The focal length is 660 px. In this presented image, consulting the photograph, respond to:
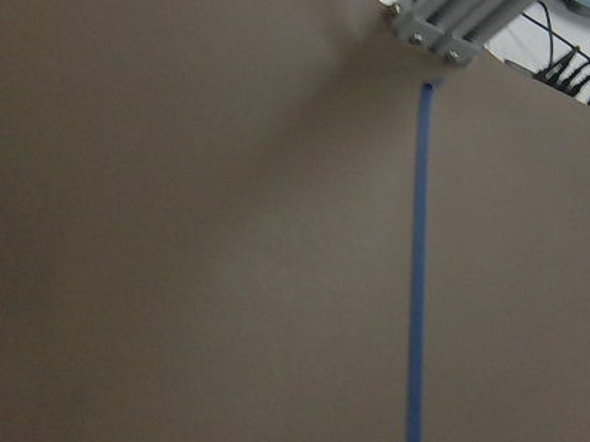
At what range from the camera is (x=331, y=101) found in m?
0.421

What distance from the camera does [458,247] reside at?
425mm

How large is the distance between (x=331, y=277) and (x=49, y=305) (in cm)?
14.7

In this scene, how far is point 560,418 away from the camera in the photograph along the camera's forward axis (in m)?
0.410

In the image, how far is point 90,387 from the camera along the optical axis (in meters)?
0.293

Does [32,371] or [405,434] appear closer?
[32,371]

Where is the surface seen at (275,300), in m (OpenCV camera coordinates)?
(-0.010, 0.041, 0.350)

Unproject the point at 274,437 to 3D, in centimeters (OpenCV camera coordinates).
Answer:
(-1.0, 10.3, 32.2)

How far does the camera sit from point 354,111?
1.402 ft

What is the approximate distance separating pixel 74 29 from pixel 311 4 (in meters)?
0.162

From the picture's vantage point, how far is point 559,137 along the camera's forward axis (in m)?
0.524

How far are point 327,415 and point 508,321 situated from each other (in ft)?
0.491

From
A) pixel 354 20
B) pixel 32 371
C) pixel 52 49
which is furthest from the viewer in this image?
pixel 354 20

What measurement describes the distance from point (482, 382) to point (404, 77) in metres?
0.213

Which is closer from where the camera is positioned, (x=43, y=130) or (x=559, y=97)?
(x=43, y=130)

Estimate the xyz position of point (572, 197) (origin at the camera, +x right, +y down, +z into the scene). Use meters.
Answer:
(0.215, -0.018, 0.501)

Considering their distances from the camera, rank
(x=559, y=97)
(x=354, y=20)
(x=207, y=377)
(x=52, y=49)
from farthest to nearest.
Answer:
(x=559, y=97) → (x=354, y=20) → (x=52, y=49) → (x=207, y=377)

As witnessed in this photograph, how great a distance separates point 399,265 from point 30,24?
0.241m

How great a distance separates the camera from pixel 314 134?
405 mm

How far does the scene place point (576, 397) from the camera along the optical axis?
423 millimetres

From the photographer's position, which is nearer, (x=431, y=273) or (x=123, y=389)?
(x=123, y=389)

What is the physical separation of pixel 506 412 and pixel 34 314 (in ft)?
0.879

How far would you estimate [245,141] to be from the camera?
37.9cm
